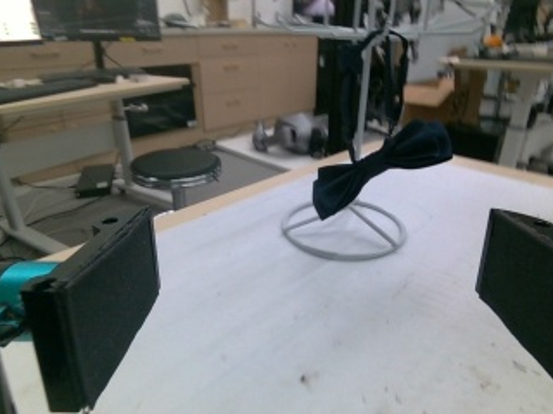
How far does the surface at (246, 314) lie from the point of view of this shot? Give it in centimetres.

approx. 30.2 centimetres

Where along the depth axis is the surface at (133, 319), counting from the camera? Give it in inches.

approx. 3.3 inches

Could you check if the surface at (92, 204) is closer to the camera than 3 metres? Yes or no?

yes

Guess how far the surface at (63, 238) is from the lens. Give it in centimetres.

approx. 166.2 centimetres

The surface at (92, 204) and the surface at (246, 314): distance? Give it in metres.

approx. 1.937 metres

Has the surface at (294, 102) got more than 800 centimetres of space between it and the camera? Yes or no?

no

